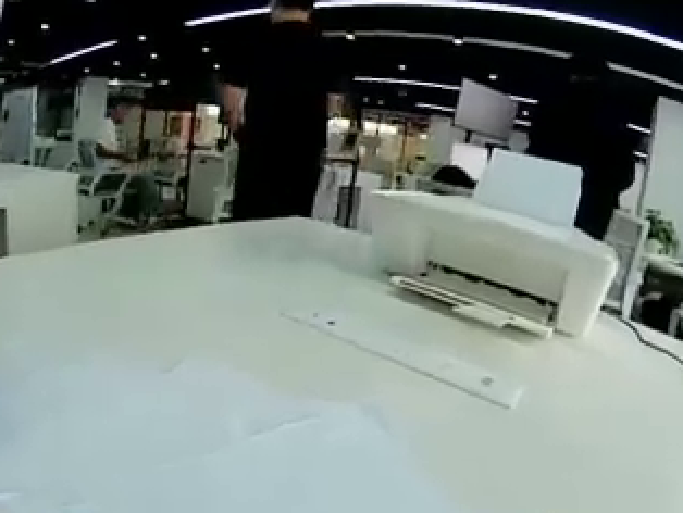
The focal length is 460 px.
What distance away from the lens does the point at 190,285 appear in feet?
1.988

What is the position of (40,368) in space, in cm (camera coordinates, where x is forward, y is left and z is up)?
(33.6, 26.6, -9.1)

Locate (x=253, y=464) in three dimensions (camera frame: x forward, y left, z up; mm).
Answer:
(275, 57, -135)

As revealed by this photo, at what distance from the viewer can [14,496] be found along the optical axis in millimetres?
191

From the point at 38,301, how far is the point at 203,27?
5.170 meters

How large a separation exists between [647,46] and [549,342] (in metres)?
4.414

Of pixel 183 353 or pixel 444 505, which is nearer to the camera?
pixel 444 505

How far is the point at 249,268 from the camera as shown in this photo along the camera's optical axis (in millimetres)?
718

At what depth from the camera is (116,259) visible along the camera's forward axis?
673 millimetres

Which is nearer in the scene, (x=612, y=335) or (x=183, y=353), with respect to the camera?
(x=183, y=353)

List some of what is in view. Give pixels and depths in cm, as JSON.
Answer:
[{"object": "printer", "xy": [488, 253], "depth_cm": 71.2}]

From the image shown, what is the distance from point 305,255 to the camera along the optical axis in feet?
2.818

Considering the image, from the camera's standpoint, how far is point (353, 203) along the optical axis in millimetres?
3807

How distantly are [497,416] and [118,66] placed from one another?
226.51 inches

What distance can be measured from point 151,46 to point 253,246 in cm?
495.2

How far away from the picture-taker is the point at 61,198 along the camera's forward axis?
184.4 cm

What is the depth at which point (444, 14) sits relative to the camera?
415.1cm

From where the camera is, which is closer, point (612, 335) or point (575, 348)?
point (575, 348)
